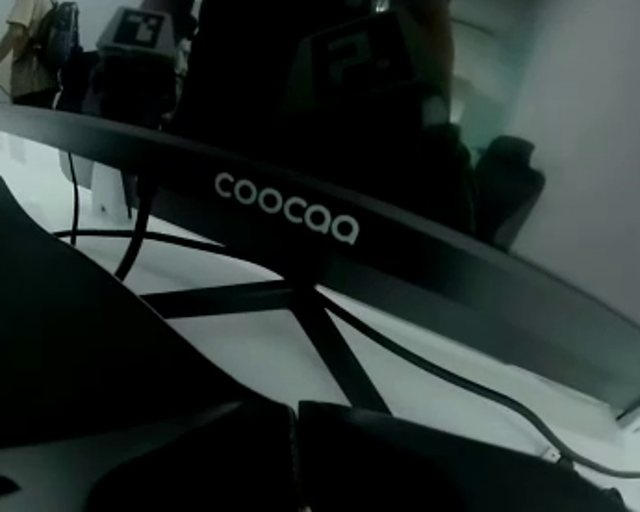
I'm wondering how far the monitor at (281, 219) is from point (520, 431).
approx 8.3 inches
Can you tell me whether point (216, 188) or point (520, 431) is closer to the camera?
The nearer one is point (216, 188).
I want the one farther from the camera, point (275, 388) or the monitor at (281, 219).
Probably point (275, 388).
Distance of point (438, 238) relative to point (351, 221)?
I'd say 0.8 inches.
